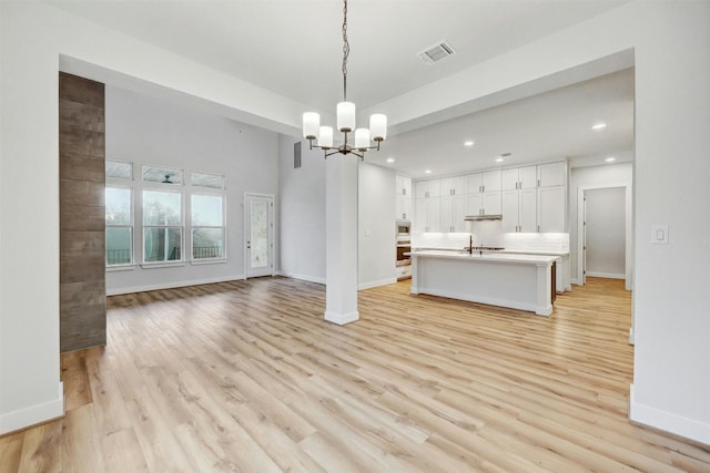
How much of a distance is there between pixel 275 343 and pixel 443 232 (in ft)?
19.6

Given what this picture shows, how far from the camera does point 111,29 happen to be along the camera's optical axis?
7.80 ft

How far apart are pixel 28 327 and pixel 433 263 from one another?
18.1 ft

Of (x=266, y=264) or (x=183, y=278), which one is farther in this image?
(x=266, y=264)

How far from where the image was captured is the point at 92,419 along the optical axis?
6.87ft

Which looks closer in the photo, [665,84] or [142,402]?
[665,84]

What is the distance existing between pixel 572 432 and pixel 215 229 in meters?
7.80

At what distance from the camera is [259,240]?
8.51 metres

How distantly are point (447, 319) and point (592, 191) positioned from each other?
6.77 metres

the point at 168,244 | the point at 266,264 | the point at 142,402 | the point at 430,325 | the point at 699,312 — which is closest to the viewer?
the point at 699,312

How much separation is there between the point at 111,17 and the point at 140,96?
5112 mm

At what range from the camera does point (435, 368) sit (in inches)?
112

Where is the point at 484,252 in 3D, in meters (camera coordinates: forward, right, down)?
(7.05, 3.10, 0.37)

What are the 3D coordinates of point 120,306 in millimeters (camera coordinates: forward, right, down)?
(5188, -4142, 1234)

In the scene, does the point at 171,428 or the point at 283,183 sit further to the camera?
the point at 283,183

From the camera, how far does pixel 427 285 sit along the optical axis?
20.0ft

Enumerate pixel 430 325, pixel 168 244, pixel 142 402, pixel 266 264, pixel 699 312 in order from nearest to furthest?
pixel 699 312 < pixel 142 402 < pixel 430 325 < pixel 168 244 < pixel 266 264

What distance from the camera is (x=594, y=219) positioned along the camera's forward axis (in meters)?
8.10

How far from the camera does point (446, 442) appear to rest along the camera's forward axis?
1.84m

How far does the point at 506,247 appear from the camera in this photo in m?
7.28

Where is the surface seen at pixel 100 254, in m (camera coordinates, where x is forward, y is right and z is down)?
(3.49, -3.02, 0.21)

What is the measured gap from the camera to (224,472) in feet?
5.26

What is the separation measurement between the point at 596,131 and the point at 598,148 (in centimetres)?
139
